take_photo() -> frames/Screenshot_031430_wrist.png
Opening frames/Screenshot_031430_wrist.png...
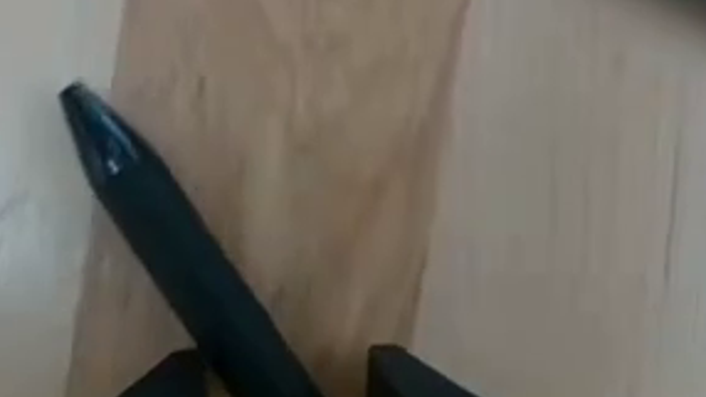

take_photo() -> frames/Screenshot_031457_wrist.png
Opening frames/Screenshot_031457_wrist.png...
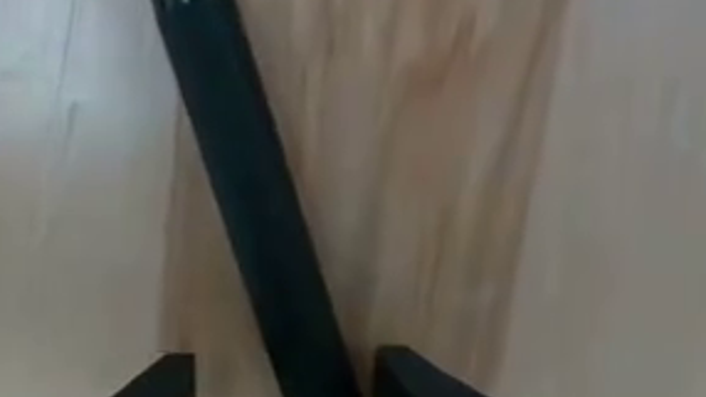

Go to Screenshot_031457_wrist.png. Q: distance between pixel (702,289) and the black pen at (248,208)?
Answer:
I get 0.058m.
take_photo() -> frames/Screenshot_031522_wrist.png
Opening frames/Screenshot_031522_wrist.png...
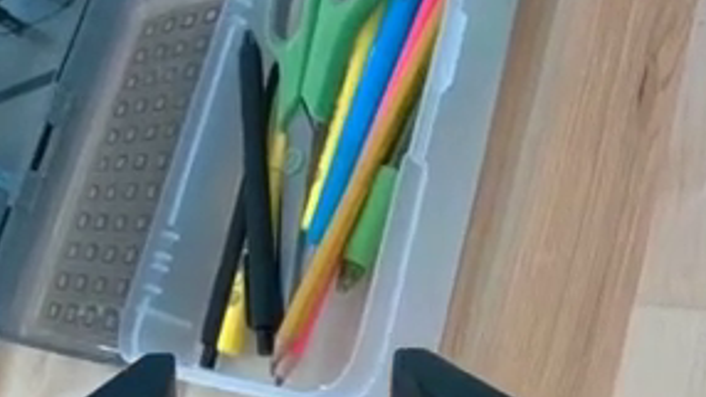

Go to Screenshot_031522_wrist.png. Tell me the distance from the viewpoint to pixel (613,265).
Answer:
Roughly 0.221m from the viewpoint.
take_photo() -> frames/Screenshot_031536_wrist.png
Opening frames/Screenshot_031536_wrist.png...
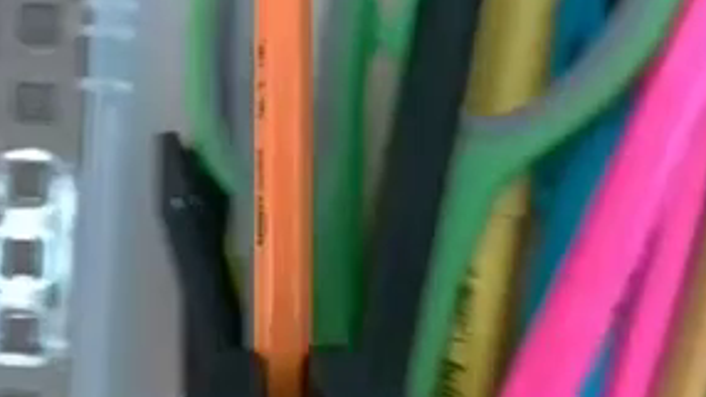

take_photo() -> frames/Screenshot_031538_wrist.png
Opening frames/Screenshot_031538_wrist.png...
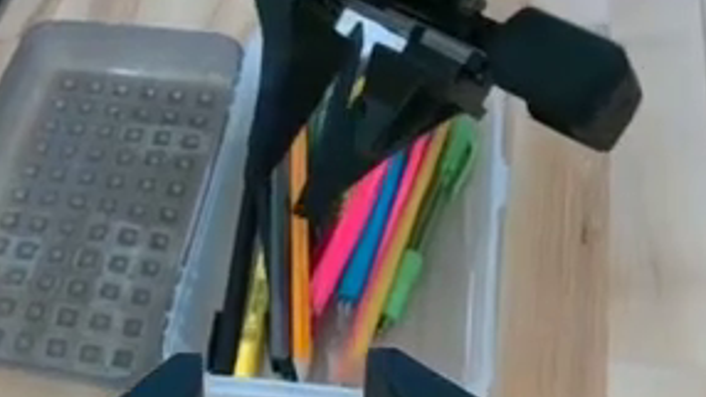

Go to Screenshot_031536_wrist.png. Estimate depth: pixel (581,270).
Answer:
It's roughly 0.125m from the lens.
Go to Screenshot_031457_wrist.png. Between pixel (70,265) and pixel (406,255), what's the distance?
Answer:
Around 0.043m, point to point.
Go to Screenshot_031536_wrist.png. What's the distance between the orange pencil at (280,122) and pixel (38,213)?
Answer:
Roughly 0.086m in a straight line.
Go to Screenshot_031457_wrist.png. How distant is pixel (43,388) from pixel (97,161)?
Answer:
Estimated: 0.033m.
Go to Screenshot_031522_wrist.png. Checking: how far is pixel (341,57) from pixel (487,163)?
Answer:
Somewhere around 0.076m.
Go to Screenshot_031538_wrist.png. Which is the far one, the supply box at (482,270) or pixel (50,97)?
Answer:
My answer is pixel (50,97).
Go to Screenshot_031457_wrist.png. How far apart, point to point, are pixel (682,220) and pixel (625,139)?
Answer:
0.013m
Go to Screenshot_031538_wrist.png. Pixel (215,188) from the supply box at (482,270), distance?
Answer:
Around 0.129m.
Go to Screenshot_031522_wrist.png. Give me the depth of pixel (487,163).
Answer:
I'd say 0.264m.
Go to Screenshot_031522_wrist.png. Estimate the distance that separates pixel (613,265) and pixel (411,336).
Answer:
Estimated: 0.055m.
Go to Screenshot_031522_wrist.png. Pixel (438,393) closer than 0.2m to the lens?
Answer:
yep
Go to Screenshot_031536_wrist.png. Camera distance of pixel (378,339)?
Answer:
About 0.120m.
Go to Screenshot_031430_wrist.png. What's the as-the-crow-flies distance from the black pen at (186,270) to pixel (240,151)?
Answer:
They're about 0.015m apart.
